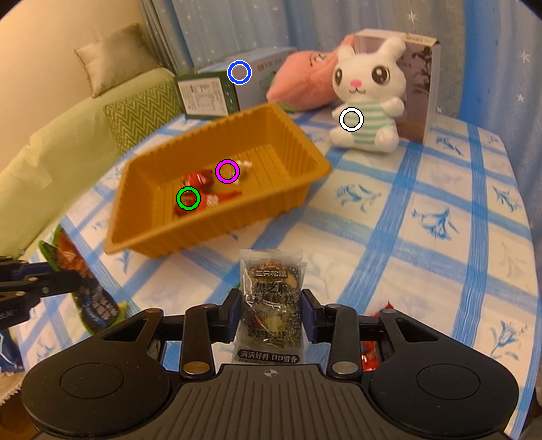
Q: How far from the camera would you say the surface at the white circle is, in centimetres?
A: 34.5cm
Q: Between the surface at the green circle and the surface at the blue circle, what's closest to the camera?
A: the surface at the green circle
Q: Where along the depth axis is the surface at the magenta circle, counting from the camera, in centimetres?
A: 39.1cm
